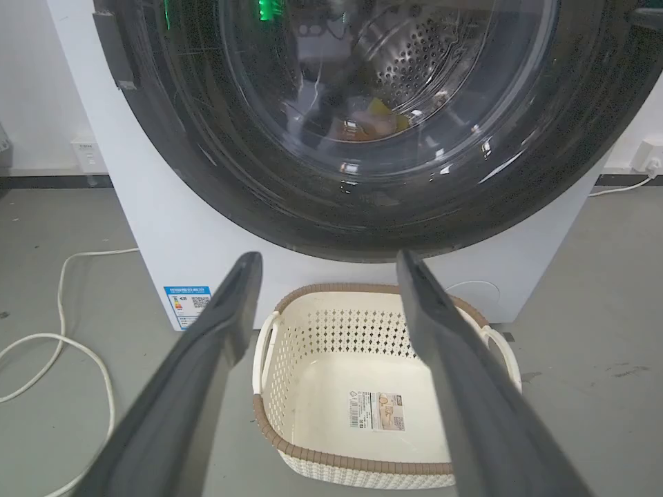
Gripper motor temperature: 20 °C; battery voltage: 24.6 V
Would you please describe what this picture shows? A two-fingered gripper points towards a white front-loading washing machine with a dark round door, with an empty cream basket with a brown rim on the grey floor in front of it.
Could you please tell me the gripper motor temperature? 20 °C
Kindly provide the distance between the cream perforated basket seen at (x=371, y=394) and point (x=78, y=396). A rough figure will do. Roughly 47 cm.
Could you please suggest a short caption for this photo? Gripper facing a laundry appliance
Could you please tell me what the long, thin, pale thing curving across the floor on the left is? It looks like a white cable or cord.
